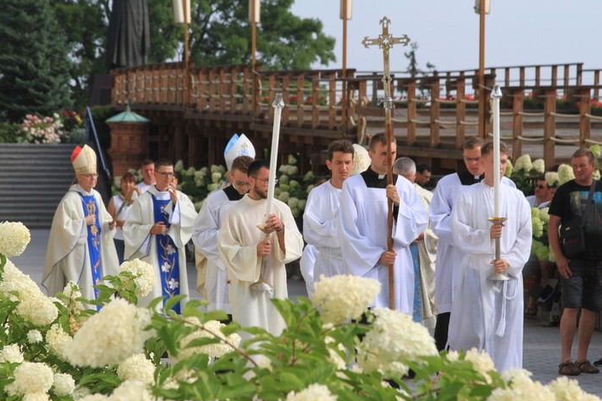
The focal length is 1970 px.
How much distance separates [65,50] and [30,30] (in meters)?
1.74

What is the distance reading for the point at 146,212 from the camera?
1785 cm

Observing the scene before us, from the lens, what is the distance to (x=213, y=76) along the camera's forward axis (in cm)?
4541

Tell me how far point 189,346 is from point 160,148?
5195cm

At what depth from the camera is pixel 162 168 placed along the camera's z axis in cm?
1737

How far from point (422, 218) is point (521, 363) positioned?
1169mm

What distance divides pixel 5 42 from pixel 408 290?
63386 mm

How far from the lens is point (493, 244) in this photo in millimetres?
12401

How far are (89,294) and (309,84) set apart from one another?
41.4m

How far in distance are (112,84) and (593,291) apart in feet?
172

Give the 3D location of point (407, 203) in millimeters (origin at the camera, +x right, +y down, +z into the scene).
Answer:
(695, 19, 12858)

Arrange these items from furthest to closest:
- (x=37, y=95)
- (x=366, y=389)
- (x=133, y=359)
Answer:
(x=37, y=95) → (x=133, y=359) → (x=366, y=389)

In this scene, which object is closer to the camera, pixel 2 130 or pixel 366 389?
pixel 366 389

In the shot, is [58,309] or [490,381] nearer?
[490,381]

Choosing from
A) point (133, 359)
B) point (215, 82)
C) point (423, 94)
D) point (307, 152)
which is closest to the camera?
point (133, 359)

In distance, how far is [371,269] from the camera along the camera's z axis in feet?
41.2

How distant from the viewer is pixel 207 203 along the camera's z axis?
46.8 ft

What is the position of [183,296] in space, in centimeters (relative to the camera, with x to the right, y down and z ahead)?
(-26, 21, 434)

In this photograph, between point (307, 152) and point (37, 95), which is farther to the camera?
point (37, 95)

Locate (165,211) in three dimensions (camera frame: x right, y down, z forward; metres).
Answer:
(-1.23, 0.10, 17.85)

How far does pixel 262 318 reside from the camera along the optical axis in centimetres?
1223

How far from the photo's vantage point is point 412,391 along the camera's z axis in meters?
4.50

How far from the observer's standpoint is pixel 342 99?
32.5 metres
